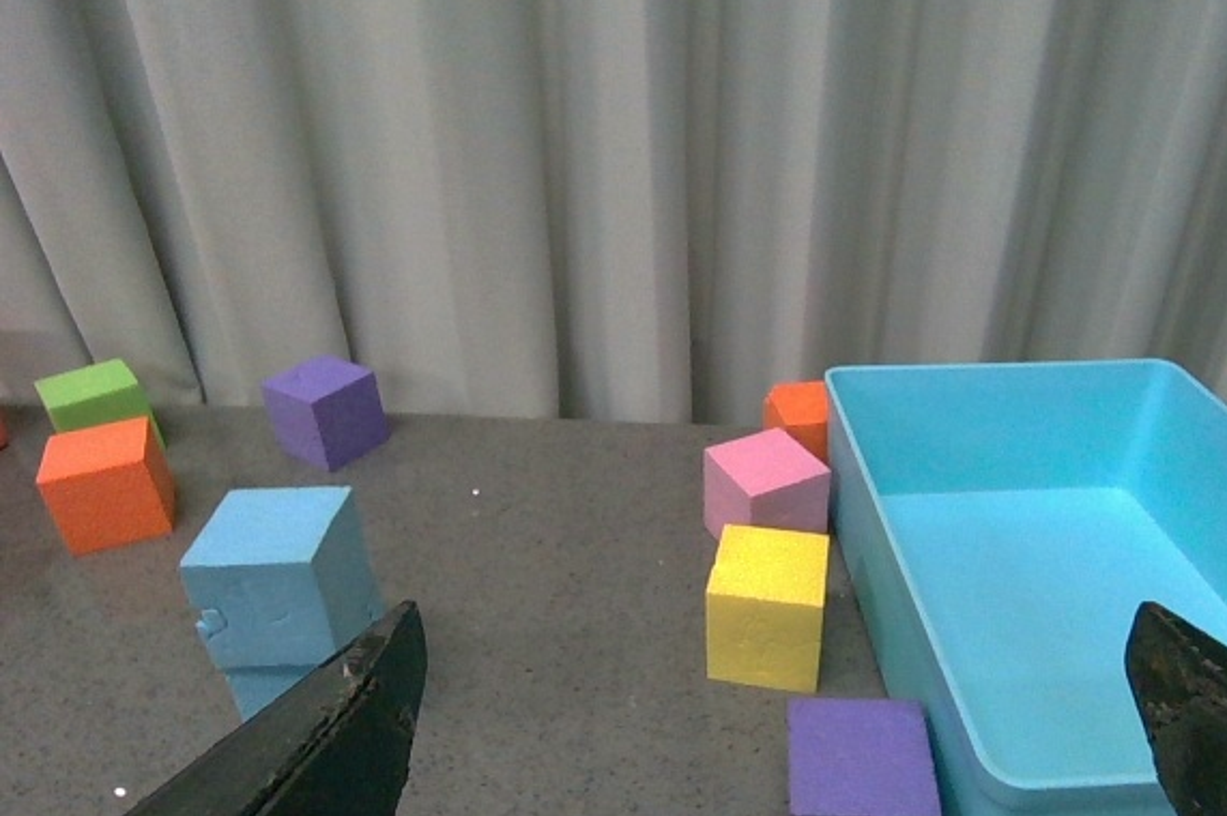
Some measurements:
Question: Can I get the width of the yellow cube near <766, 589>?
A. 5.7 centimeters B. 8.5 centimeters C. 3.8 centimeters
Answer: A

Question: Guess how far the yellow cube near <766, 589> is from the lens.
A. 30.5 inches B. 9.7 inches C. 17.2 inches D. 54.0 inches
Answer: C

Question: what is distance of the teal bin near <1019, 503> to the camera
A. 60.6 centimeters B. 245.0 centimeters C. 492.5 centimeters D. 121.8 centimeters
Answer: A

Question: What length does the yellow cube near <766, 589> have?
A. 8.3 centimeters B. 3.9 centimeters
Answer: A

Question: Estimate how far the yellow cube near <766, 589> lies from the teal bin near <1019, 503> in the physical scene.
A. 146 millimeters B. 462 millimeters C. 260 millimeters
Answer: C

